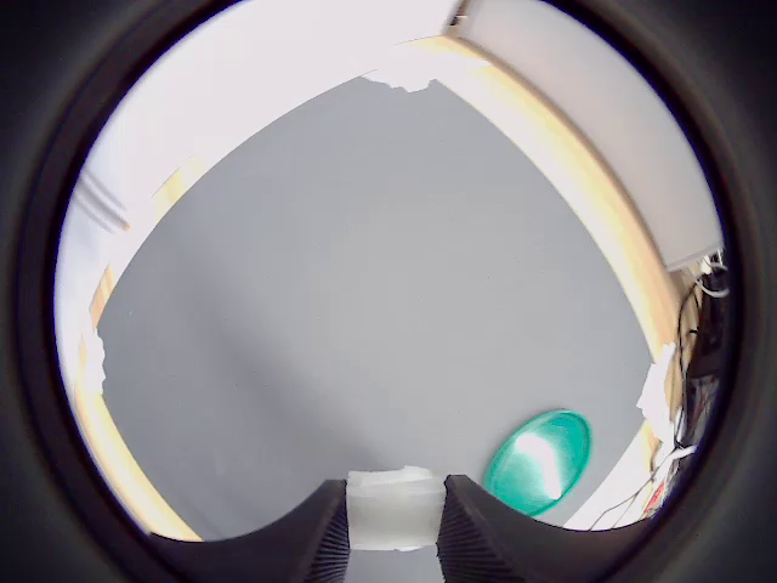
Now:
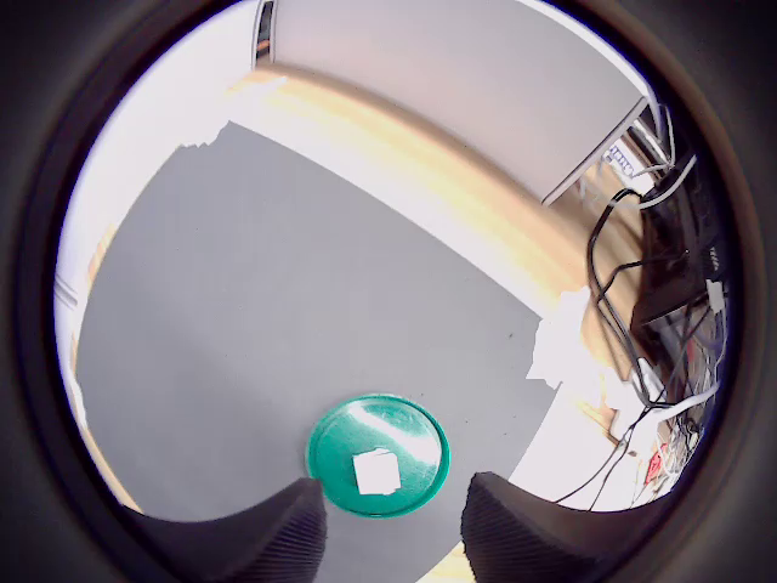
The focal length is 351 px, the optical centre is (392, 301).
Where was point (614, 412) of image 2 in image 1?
[660, 443]
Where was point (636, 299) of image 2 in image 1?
[691, 357]
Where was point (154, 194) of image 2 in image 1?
[327, 120]
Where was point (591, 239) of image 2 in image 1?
[682, 306]
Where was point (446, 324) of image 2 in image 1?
[613, 354]
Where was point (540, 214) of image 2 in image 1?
[663, 276]
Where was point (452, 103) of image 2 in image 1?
[635, 167]
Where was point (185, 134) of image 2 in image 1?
[365, 66]
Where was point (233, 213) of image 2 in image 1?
[462, 188]
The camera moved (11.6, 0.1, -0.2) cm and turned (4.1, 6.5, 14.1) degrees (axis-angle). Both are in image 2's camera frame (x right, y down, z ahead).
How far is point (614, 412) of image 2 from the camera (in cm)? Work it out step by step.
Match in image 1: (660, 443)
Lens distortion: too large to triangulate
Estimated depth ≈ 21.9 cm
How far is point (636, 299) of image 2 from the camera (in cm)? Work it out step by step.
Match in image 1: (691, 357)
Lens distortion: too large to triangulate
Estimated depth ≈ 25.3 cm
